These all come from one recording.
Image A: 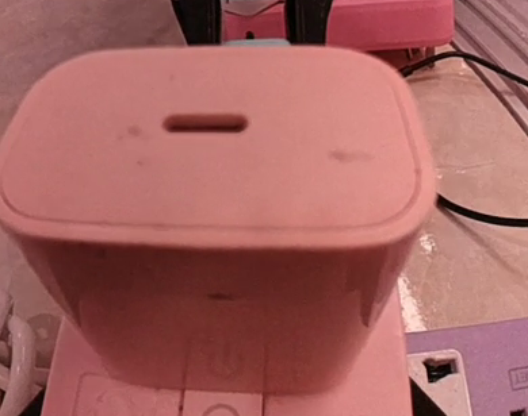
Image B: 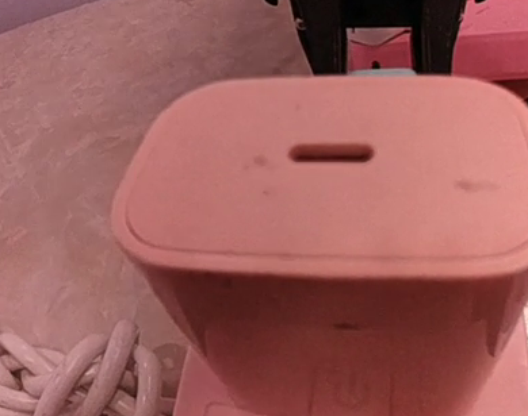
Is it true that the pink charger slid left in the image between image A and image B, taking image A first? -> no
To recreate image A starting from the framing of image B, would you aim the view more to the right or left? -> right
